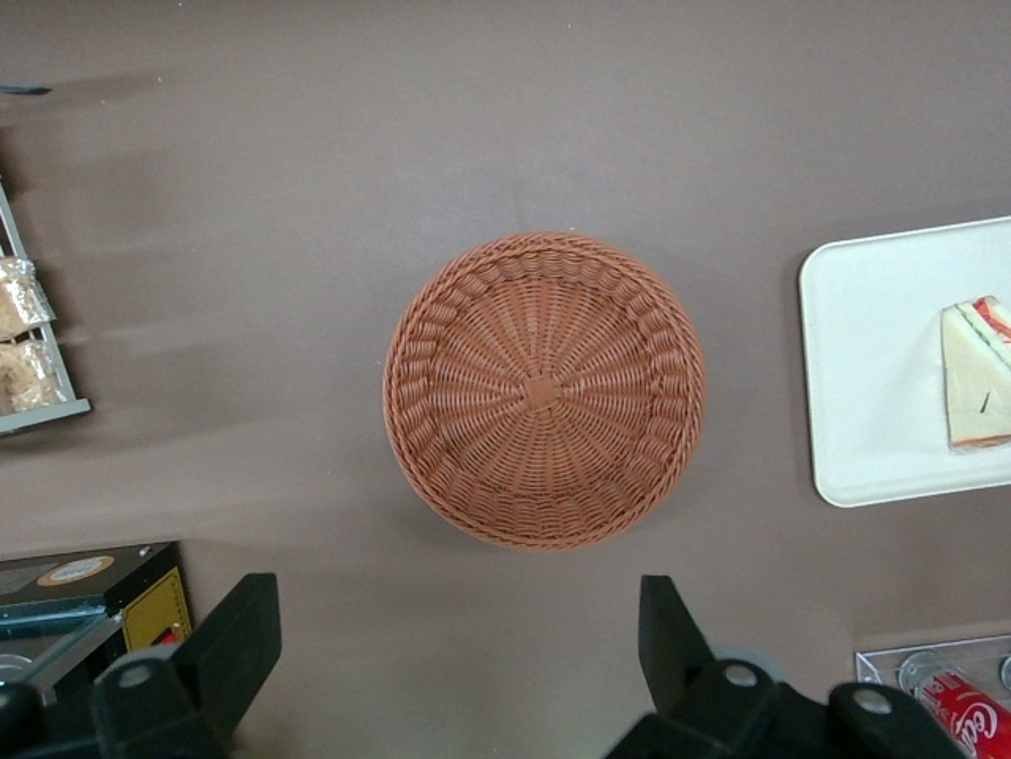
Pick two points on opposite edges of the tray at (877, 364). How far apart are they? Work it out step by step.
True span ~ 26.6 cm
Edge pixels: (903, 232), (922, 496)
Span in the image = sqrt((922 - 903)**2 + (496 - 232)**2) = 265 px
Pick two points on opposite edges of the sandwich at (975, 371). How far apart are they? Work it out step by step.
True span ~ 14.5 cm
Edge pixels: (975, 301), (975, 446)
Span in the image = 446 - 301 = 145 px
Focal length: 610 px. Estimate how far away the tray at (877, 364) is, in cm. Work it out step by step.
Distance = focal length * true span / span in the image = 610 * 26.6 / 265 = 61.2 cm
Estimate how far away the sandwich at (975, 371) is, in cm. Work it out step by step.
Distance = focal length * true span / span in the image = 610 * 14.5 / 145 = 61.0 cm
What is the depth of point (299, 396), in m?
0.613
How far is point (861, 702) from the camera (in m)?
0.095
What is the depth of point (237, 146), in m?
0.580
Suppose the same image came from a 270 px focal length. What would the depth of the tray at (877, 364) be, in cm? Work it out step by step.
Distance = focal length * true span / span in the image = 270 * 26.6 / 265 = 27.1 cm
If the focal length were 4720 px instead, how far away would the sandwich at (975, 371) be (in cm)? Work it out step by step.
Distance = focal length * true span / span in the image = 4720 * 14.5 / 145 = 472.0 cm
